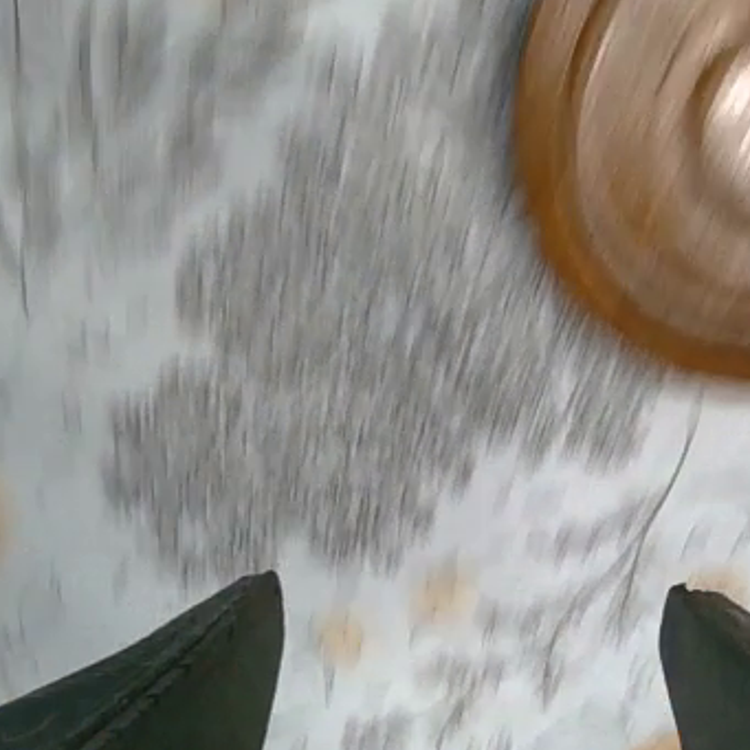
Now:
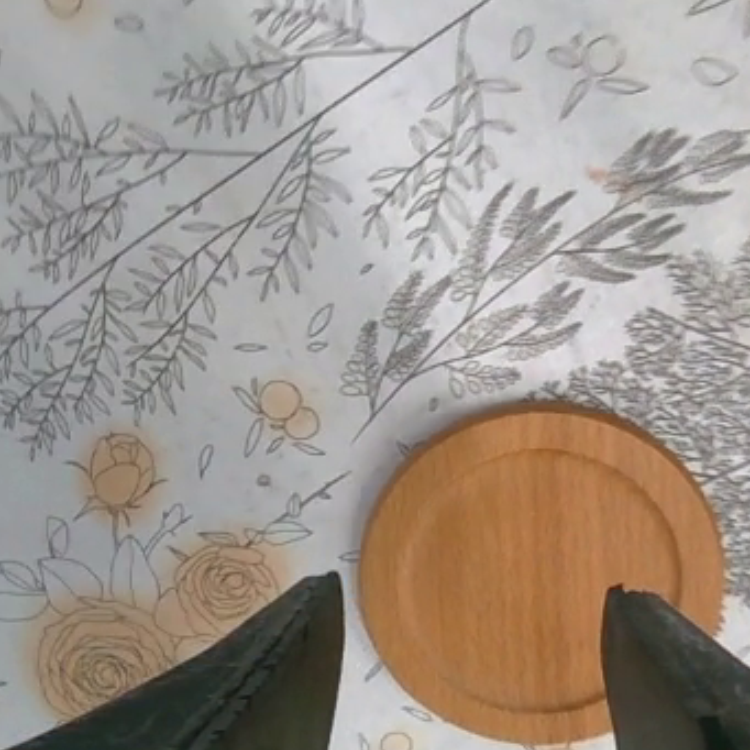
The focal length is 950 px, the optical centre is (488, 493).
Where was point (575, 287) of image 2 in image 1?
[206, 113]
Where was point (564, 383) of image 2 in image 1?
[226, 228]
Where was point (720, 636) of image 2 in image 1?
[474, 480]
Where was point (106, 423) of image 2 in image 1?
out of view
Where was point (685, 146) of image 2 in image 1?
out of view
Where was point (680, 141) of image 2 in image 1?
out of view
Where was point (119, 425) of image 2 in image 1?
out of view
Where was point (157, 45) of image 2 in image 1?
out of view
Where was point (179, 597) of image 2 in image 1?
out of view
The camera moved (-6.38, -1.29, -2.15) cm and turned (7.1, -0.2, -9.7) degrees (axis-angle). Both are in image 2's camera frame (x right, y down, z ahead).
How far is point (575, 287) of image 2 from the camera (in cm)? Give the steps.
In image 1: (206, 113)
Lens distortion: small
With the camera's turn undone = (206, 113) rotated by (-7.1, 0.2, 9.7) degrees = (277, 204)
Shift in x = 277 - 575 = -298 px
Pixels from centre = 277 - 488 = -211 px
Depth = (focal length * move right - pixels from centre * move ahead) / shift = (950 * (-6.38) - (-211) * (-2.15)) / (-298) = (-6061 - 453.65) / (-298) = -6514.65 / (-298) = 21.9 cm
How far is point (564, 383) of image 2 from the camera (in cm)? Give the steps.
In image 1: (226, 228)
Lens distortion: small
With the camera's turn undone = (226, 228) rotated by (-7.1, 0.2, 9.7) degrees = (274, 312)
Shift in x = 274 - 564 = -290 px
Pixels from centre = 274 - 488 = -214 px
Depth = (focal length * move right - pixels from centre * move ahead) / shift = (950 * (-6.38) - (-214) * (-2.15)) / (-290) = (-6061 - 460.1) / (-290) = -6521.1 / (-290) = 22.5 cm
